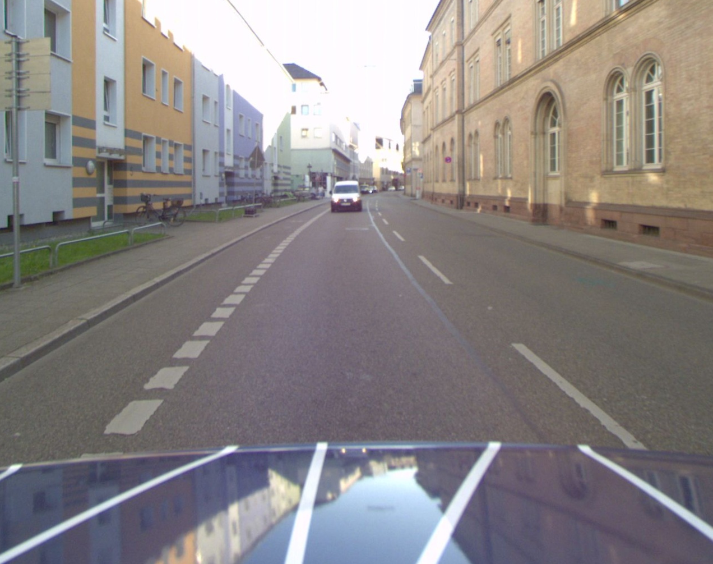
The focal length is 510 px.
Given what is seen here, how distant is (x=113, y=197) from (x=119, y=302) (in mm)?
10678

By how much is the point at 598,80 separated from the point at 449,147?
19.7 metres

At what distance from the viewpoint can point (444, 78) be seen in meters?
34.1

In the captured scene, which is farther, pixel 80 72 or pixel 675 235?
pixel 80 72

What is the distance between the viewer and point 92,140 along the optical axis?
13622 millimetres

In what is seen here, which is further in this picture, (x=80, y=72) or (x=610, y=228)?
(x=610, y=228)

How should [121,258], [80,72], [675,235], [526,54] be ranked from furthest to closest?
[526,54]
[80,72]
[675,235]
[121,258]

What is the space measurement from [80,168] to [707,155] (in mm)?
14706

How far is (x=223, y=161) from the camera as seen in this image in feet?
90.5

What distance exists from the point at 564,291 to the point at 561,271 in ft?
6.25

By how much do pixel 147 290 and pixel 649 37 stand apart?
12257 mm

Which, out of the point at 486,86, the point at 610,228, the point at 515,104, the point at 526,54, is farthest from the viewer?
the point at 486,86

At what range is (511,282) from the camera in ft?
29.6

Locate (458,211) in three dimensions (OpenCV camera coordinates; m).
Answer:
(5.71, -4.17, 29.35)

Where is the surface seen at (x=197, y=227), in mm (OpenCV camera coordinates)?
(-5621, -1933, 17416)

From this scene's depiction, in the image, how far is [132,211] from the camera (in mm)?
16623

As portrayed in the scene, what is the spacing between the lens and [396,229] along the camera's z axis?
59.5 ft

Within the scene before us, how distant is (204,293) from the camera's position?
26.1 ft

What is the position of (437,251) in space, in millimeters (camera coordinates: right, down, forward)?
(1917, -809, 12663)

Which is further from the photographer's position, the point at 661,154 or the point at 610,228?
the point at 610,228

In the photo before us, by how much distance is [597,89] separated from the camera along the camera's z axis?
1421 cm

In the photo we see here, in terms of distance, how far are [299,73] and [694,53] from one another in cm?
5853

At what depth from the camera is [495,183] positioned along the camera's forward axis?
24744 millimetres
